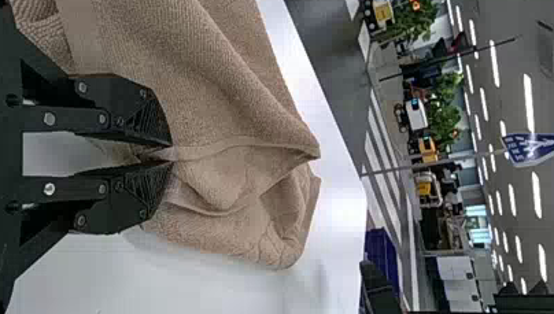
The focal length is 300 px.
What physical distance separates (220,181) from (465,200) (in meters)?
11.263

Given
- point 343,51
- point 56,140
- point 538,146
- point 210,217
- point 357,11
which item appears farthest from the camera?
point 357,11

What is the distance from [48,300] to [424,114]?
352.12 inches

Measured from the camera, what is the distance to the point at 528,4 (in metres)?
4.836

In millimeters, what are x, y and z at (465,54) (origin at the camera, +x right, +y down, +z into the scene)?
(3710, -2029, 5838)

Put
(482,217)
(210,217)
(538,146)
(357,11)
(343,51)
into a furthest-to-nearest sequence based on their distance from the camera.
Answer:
(482,217)
(357,11)
(343,51)
(538,146)
(210,217)

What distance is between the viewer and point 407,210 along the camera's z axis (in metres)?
7.331

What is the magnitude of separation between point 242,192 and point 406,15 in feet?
31.012

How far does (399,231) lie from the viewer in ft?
19.516

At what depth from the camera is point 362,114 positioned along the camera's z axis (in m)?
5.113

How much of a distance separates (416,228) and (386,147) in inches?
120.46

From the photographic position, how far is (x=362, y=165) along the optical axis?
432.8cm

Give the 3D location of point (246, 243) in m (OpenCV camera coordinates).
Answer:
(-0.029, 0.080, 0.276)

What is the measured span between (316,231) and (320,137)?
184 mm

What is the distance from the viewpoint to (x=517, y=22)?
17.856ft

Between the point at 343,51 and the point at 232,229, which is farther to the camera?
the point at 343,51

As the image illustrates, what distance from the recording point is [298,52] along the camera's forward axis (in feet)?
1.850

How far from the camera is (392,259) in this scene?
2241mm

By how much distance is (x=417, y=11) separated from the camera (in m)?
7.975

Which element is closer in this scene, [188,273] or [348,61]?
[188,273]

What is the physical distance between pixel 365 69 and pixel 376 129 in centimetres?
141.1

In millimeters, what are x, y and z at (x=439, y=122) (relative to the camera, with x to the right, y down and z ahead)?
(5479, -1161, 10055)
